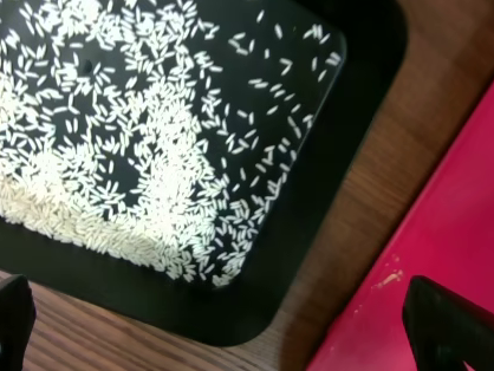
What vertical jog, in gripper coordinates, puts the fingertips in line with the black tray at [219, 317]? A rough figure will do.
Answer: Down 9 centimetres
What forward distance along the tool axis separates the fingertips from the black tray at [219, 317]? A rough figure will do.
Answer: 7 centimetres
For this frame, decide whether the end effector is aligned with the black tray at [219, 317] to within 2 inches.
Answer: No
